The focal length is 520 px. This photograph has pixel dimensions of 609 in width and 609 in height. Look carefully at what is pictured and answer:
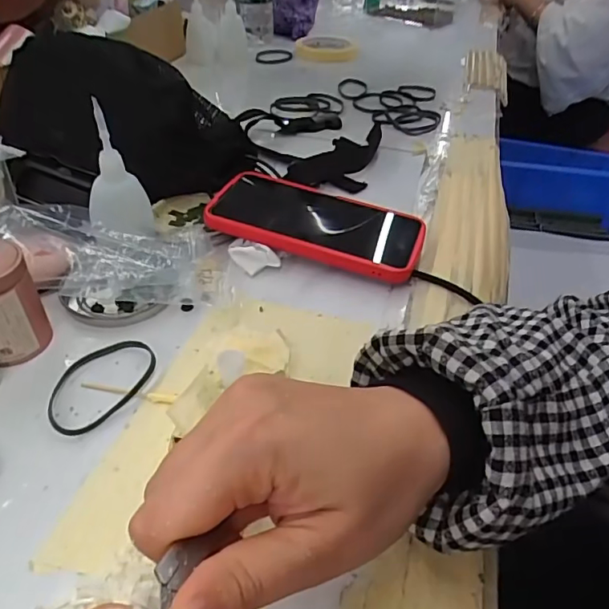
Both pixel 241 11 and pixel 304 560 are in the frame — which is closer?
pixel 304 560

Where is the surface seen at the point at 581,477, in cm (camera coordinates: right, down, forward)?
(13.0, 8.1, 24.3)

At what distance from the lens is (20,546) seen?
0.793ft

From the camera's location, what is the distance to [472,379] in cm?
20.7

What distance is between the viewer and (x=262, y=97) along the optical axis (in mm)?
824

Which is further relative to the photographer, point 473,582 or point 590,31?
point 590,31

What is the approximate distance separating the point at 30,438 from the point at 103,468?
0.046m

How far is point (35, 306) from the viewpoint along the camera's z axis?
0.323 meters

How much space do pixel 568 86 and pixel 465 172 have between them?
78.0cm

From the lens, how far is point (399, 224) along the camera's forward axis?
0.422 m

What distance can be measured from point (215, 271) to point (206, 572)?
0.258 m

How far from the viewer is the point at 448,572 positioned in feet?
0.776

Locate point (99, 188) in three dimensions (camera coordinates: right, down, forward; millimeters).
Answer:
(-146, -83, 375)

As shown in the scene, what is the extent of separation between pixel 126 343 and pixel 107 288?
0.157ft

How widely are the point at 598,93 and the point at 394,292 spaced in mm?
1067

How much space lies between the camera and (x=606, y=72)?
1.099 metres

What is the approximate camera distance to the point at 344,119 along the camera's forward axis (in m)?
0.627

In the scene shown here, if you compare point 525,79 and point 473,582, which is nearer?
point 473,582

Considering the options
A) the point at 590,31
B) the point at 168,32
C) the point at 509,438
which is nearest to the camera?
the point at 509,438

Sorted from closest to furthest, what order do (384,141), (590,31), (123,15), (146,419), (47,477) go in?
(47,477)
(146,419)
(384,141)
(123,15)
(590,31)

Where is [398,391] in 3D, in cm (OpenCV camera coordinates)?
(4.0, 3.7, 22.1)

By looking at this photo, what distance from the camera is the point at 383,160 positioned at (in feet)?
1.797

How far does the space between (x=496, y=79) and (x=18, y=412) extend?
752 mm
